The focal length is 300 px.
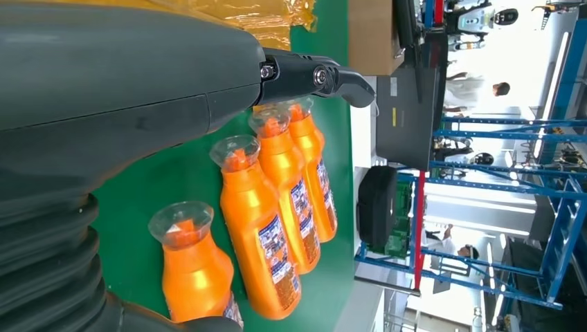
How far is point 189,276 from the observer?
0.29 meters
